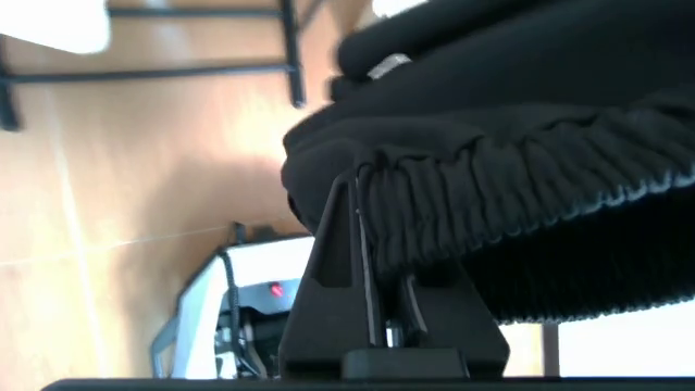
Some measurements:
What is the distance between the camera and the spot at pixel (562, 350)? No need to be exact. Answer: 1.57 m
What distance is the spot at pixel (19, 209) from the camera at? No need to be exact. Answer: 0.90 m
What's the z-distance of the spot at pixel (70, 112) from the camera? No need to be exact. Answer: 0.92 m
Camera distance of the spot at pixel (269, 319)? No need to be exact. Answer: 0.94 m
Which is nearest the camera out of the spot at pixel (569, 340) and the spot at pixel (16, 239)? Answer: the spot at pixel (16, 239)
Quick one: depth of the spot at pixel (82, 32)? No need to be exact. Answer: 0.60 m
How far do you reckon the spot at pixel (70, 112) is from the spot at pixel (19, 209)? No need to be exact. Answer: 0.28 m
